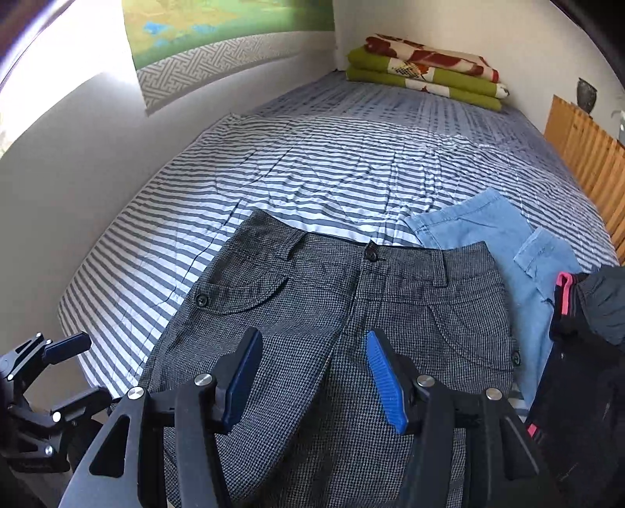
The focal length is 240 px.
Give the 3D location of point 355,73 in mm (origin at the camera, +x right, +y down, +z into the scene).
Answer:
(236, -1097, 1058)

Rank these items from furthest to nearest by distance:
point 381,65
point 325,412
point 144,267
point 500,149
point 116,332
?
point 381,65, point 500,149, point 144,267, point 116,332, point 325,412

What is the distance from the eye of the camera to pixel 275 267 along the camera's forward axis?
0.322 metres

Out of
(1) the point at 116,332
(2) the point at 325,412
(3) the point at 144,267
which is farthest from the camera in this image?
(3) the point at 144,267

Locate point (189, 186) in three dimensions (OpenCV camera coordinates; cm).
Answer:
(-32.9, -20.1, 55.1)

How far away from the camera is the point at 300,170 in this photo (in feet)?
1.718

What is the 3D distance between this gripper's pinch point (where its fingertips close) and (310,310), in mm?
152

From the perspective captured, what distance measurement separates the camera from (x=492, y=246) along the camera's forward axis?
33.6 centimetres

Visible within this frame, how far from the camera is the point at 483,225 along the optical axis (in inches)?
14.45

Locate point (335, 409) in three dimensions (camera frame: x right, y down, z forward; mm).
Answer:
(20, 143, 202)

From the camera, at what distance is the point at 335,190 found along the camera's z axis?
0.469 m

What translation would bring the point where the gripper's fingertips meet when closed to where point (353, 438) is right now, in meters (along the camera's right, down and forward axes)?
(0.036, 0.130, 0.052)

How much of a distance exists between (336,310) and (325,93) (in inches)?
43.13

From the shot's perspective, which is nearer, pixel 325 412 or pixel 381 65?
pixel 325 412

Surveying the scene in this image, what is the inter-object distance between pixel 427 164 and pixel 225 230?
485 mm

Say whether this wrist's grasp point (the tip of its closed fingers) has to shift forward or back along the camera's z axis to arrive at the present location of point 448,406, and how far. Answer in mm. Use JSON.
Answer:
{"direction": "back", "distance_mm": 72}

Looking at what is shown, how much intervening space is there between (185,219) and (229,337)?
0.335 m

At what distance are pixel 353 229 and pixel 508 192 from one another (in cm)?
42.6

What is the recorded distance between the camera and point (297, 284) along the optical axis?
305 mm

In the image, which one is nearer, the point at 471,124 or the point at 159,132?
the point at 159,132

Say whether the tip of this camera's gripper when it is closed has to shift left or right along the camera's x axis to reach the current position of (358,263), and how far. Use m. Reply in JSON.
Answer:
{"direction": "right", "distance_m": 0.057}

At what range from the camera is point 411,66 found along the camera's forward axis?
882 mm

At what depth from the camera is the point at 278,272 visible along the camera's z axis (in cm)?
31.7

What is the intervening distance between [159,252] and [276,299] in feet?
1.040

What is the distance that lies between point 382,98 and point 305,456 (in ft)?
3.895

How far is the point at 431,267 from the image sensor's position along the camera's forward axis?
292 mm
